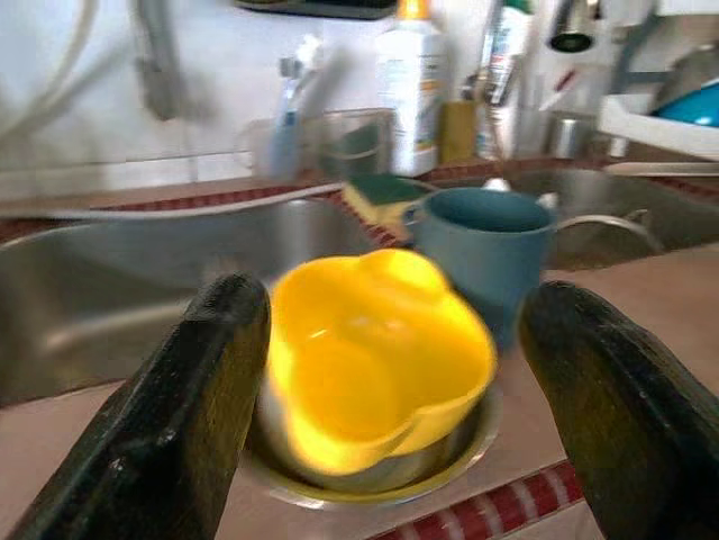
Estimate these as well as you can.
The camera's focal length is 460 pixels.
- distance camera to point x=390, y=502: 199 mm.
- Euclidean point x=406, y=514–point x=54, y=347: 501 mm.
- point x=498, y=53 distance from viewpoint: 695 mm.
